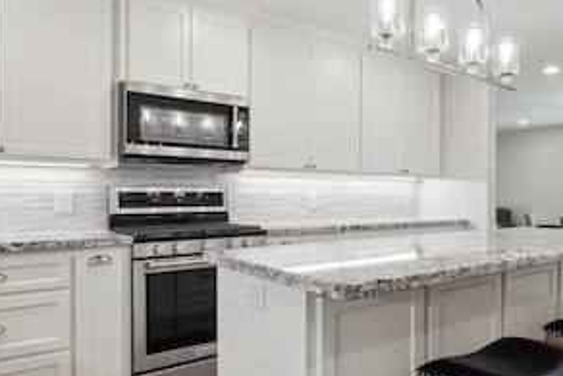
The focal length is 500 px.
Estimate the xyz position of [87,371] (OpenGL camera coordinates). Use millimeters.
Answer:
(-934, -936, -2821)

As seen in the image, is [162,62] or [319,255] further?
[162,62]

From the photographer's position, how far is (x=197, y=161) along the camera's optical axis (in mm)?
3367

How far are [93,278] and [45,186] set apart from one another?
79 cm

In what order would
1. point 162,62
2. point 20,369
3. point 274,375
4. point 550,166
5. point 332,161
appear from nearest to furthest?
point 274,375 → point 20,369 → point 162,62 → point 332,161 → point 550,166

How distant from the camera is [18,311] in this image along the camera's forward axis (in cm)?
270

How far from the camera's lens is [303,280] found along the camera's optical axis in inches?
51.9

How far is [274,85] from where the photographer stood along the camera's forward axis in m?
3.77

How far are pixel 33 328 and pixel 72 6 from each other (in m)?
1.73

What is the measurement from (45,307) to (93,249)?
336 millimetres

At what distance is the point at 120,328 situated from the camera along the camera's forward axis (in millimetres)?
2896

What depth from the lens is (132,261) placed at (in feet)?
9.55

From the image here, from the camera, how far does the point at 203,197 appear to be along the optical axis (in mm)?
3630

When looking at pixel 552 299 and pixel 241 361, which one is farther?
pixel 552 299

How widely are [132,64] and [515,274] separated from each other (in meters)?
2.47

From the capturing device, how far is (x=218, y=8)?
11.4 ft

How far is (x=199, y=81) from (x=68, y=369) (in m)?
1.79

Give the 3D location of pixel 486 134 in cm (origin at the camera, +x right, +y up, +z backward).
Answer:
(184, 49, -416)

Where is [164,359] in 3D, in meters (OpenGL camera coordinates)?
(-0.60, -0.95, -2.96)

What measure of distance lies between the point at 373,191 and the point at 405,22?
252 centimetres

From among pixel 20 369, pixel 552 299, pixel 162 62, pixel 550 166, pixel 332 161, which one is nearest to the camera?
pixel 552 299

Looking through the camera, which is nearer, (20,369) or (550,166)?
(20,369)

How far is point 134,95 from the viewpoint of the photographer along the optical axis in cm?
315
